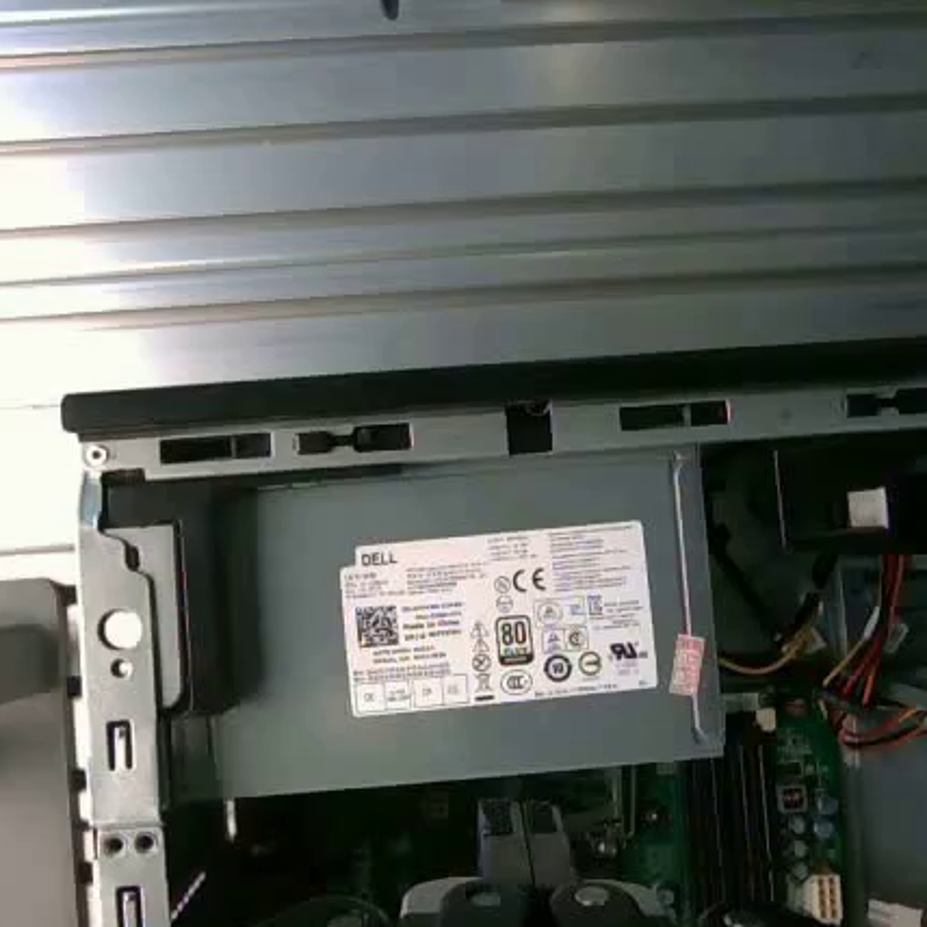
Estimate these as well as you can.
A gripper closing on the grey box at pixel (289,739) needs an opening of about 3.0 inches.
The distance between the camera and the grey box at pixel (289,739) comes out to 8.4 inches.
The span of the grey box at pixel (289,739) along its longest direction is 4.7 inches.
